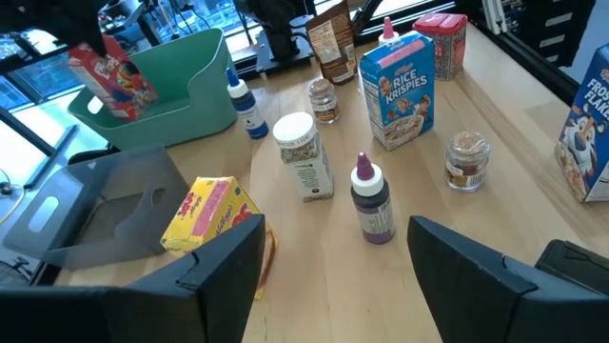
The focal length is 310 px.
What's the range from the camera to the red box at pixel x=108, y=74? Answer: Maybe 19.4 in.
What's the range from the camera to the white-capped jar at pixel x=295, y=130? Answer: Maybe 12.8 in.
What's the range from the camera to the purple-capped bottle? Answer: Maybe 10.5 in.
What's the range from the camera to the yellow box at pixel x=219, y=205? Answer: Maybe 10.4 in.
I need the width of the red box at pixel x=108, y=74. Answer: I'd put it at 3.1 in.
Next, the distance between the white-capped jar at pixel x=295, y=130 and the yellow box at pixel x=219, y=205. Answer: 4.5 in
